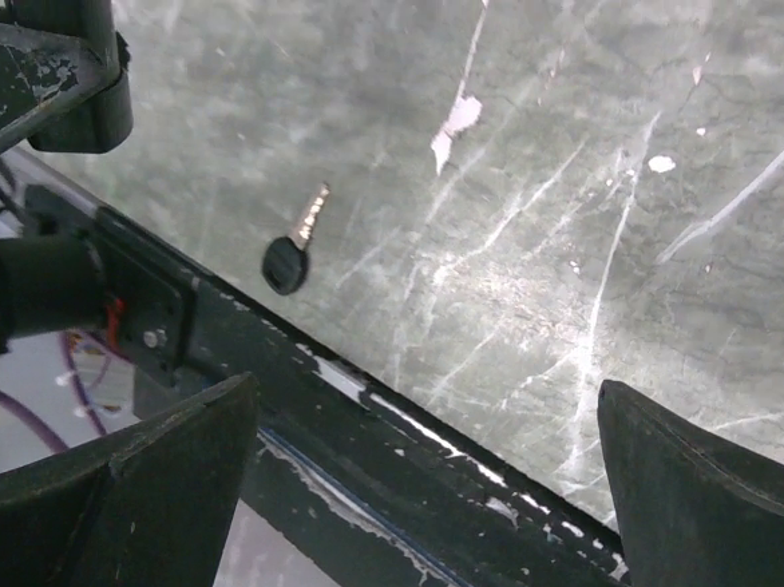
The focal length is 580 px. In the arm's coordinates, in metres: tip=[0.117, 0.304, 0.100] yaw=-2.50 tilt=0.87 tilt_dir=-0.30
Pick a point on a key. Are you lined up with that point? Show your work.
Key: pixel (285, 254)
Spot straight below the gripper: (569, 328)
Gap right in the picture ≈ -0.149 m
Gap up in the picture ≈ 0.021 m
Picture right, in the arm's axes = (cos(yaw), sin(yaw)) = (cos(-2.50), sin(-2.50)) = (-0.801, -0.598)
Picture up, in the arm's axes = (-sin(yaw), cos(yaw)) = (0.598, -0.801)
Move = gap right × picture right + gap up × picture up = -0.149 × (-0.801, -0.598) + 0.021 × (0.598, -0.801) = (0.132, 0.072) m
Target = tip + move = (0.117, 0.304) + (0.132, 0.072) = (0.249, 0.376) m
Length of the move = √(0.132² + 0.072²) = 0.150 m
Lined up (within 0.02 m)? 0.150 ≥ 0.02, so no
